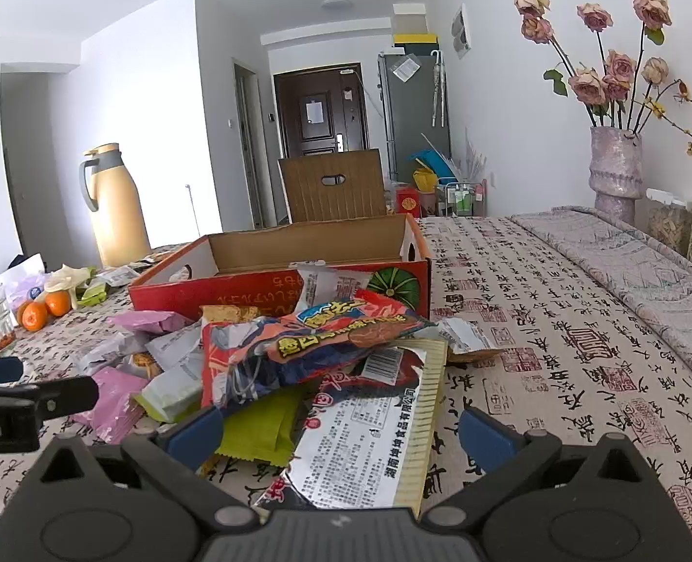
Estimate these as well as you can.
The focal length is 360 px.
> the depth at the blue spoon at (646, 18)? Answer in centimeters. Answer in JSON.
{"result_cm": null}
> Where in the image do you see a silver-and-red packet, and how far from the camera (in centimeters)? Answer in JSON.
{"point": [370, 435], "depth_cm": 17.9}
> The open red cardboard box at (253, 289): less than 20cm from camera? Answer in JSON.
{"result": false}
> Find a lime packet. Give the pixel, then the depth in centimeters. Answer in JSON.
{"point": [258, 430], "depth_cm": 19.9}
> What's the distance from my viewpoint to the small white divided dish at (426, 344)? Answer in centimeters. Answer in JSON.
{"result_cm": null}
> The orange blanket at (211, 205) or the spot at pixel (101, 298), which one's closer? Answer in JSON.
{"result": null}
